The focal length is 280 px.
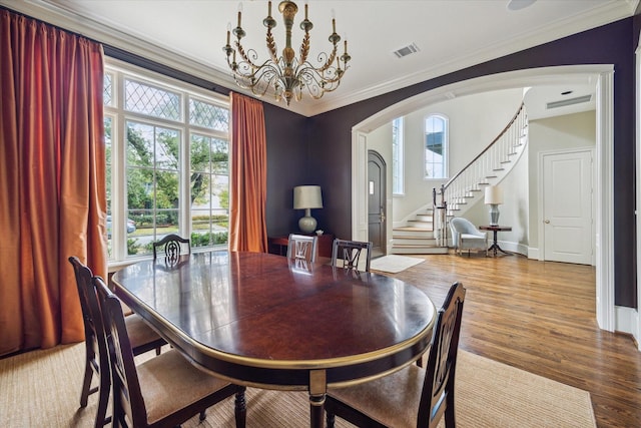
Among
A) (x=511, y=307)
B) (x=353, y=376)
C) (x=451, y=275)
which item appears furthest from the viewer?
(x=451, y=275)

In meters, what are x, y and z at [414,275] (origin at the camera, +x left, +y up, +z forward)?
(-1.55, -1.01, 4.66)

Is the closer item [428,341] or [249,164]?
[428,341]

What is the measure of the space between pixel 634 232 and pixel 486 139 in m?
6.26

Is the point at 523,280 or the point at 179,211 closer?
the point at 179,211

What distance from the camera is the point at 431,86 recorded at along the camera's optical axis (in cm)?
360

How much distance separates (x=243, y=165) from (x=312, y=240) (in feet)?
6.17

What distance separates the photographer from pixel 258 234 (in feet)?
12.9

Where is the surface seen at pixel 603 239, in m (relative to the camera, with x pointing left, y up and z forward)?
(-2.59, -0.23, 2.57)

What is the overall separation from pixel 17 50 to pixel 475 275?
19.8ft

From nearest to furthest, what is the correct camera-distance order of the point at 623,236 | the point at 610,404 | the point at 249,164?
the point at 610,404 < the point at 623,236 < the point at 249,164

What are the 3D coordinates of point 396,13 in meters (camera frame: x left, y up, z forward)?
(-0.69, 1.82, 2.55)

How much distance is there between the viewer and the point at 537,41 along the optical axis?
2.84 metres

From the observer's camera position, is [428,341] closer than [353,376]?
No

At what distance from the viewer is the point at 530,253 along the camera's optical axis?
5.96 meters

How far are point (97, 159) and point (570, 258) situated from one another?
7.62m

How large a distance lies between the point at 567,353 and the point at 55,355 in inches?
160

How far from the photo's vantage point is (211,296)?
4.72 ft

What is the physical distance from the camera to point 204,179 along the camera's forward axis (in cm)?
370

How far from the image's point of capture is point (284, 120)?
14.9 ft

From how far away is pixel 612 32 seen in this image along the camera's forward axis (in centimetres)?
251

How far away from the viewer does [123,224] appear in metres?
2.98

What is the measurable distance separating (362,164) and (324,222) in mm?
1145
